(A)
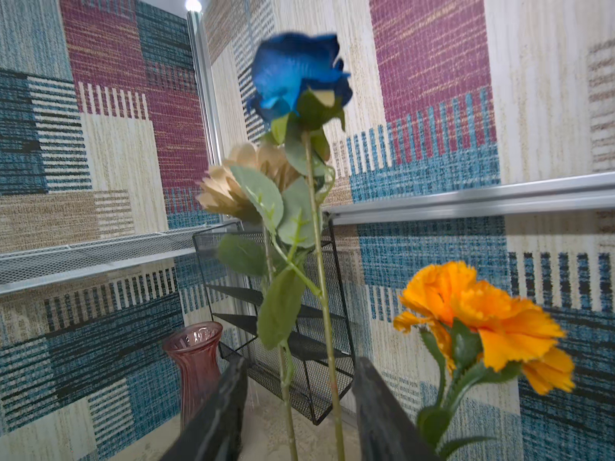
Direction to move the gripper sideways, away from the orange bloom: left.
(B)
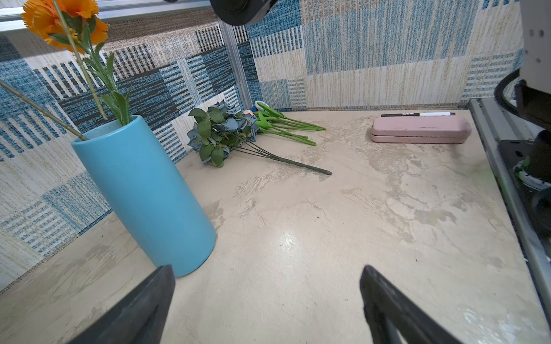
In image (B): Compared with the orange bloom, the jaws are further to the right in the image.
